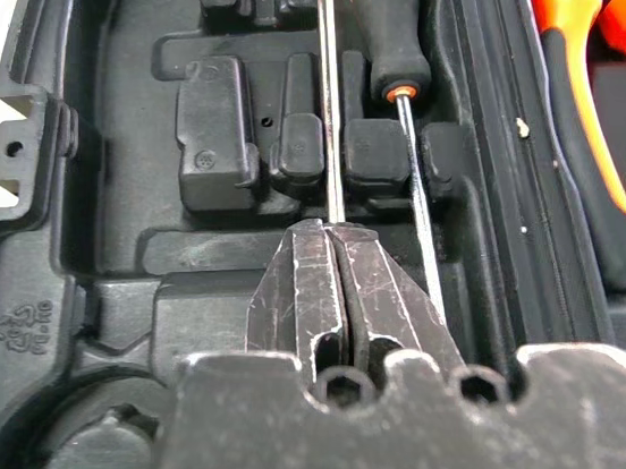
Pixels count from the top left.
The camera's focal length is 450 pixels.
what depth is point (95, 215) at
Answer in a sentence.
I'd say 5 inches.

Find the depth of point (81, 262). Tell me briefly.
Close to 5 inches.

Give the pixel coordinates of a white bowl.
I don't see the white bowl anywhere in the frame.

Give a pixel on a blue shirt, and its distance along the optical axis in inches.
I don't see the blue shirt anywhere in the frame.

